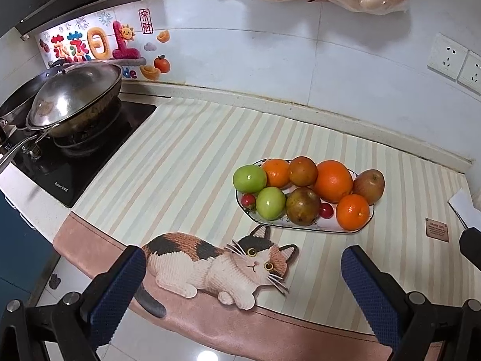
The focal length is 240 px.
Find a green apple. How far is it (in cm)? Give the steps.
Pixel: (250, 178)
Endpoints: (233, 179), (267, 179)
Apparent size = 267 - 233 = 34 px
True size ≈ 6.0 cm
Distance from the camera = focal length × true size / apparent size = 240 × 6.0 / 34 = 42.4 cm
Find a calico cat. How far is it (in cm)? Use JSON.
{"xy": [185, 263], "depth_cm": 38.7}
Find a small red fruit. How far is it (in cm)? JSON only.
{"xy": [326, 211], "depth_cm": 42.0}
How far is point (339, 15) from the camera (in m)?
0.38
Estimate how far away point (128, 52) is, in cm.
63.6
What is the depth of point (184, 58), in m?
0.60
